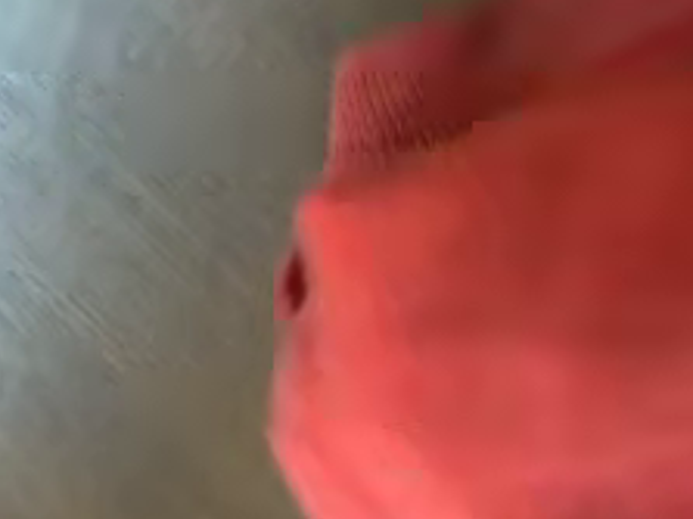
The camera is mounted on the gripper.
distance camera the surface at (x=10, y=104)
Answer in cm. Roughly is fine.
20 centimeters

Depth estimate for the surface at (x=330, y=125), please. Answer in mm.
168 millimeters

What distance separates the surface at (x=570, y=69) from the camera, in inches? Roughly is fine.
6 inches

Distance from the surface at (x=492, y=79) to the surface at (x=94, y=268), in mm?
93 millimeters

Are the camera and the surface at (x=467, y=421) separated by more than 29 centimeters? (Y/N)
N

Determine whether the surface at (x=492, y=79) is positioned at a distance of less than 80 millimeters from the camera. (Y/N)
N

